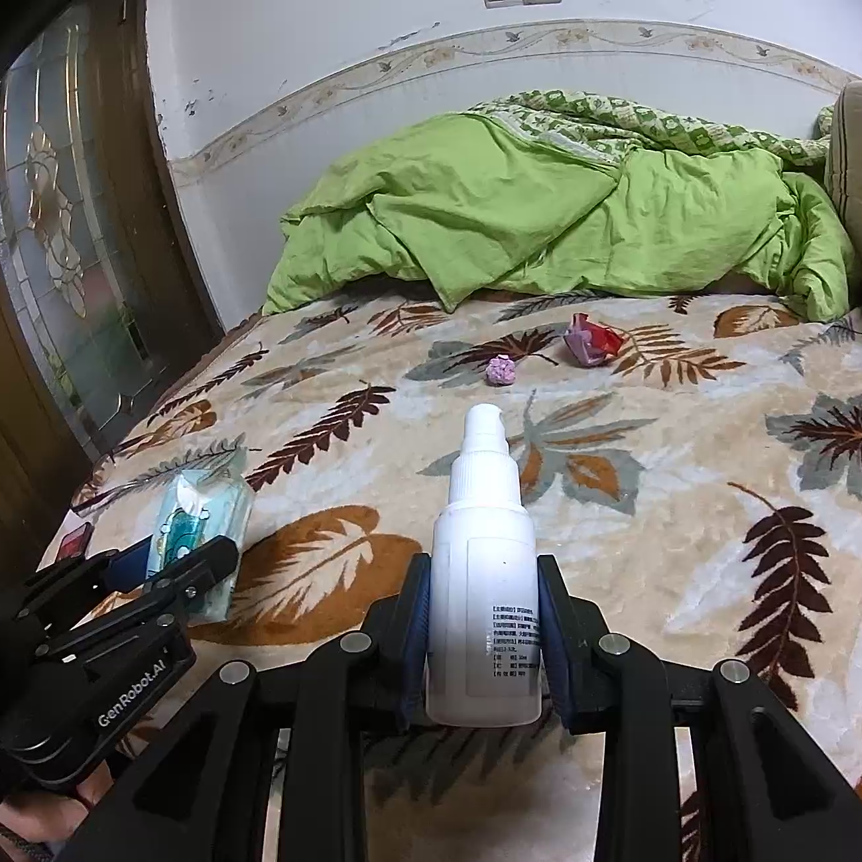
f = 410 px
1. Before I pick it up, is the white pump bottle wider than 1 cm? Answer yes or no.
Yes.
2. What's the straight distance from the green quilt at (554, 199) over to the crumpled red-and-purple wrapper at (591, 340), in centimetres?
31 cm.
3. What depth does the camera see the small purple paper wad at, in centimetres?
37 cm.
